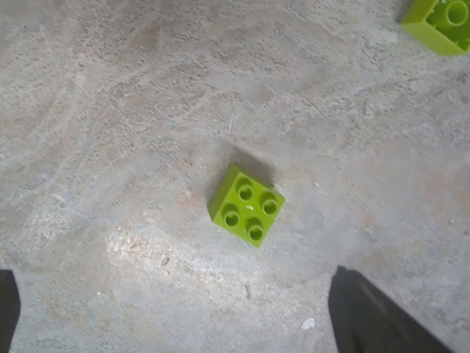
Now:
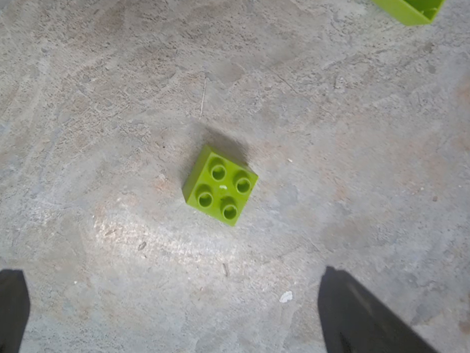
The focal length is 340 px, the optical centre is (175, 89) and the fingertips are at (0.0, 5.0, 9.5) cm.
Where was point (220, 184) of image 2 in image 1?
[247, 204]
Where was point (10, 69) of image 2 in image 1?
[48, 82]
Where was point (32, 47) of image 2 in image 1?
[69, 61]
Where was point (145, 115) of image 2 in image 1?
[174, 132]
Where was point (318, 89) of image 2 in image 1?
[347, 114]
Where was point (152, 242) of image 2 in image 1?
[175, 258]
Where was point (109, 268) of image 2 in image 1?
[132, 281]
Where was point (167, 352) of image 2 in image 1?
out of view
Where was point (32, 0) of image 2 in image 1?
[72, 17]
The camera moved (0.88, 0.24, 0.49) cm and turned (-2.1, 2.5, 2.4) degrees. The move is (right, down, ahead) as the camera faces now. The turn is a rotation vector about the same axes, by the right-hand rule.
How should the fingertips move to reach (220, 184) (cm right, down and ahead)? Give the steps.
Match in image 1: (247, 204)
Lens distortion: small
With the camera's turn undone = (247, 204) rotated by (2.1, -2.5, -2.4) degrees = (235, 187)
Parallax in x = 235 - 220 = 15 px
Pixels from centre = 235 - 175 = 60 px
Depth = (focal length * move right - pixels from centre * move ahead) / parallax = (340 * 0.88 - 60 * 0.49) / 15 = (299.2 - 29.4) / 15 = 269.8 / 15 = 18.0 cm
Right of the camera ~ 2.4 cm
Down from the camera ~ 4.7 cm
From the fingertips = (right, down, depth) - fingertips = (2.4, 4.7, 18.0) - (0.0, 5.0, 9.5) = (2.4, -0.3, 8.5) cm
If I closed now, would that point be between the fingertips? no
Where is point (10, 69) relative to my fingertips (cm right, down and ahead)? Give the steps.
Match in image 1: (48, 82)
Lens distortion: small
With the camera's turn undone = (48, 82) rotated by (2.1, -2.5, -2.4) degrees = (30, 75)
Parallax in x = 30 - 10 = 20 px
Pixels from centre = 30 - 175 = -145 px
Depth = (focal length * move right - pixels from centre * move ahead) / parallax = (340 * 0.88 - (-145) * 0.49) / 20 = (299.2 - (-71.05)) / 20 = 370.25 / 20 = 18.5 cm
Right of the camera = (x - centre x) * depth / focal length = (10 - 175) * 18.5 / 340 = -9.0 cm
Down from the camera = (y - centre y) * depth / focal length = (69 - 89) * 18.5 / 340 = -1.1 cm
From the fingertips = (right, down, depth) - fingertips = (-9.0, -1.1, 18.5) - (0.0, 5.0, 9.5) = (-9.0, -6.1, 9.0) cm
If I closed now, would that point be between the fingertips? no
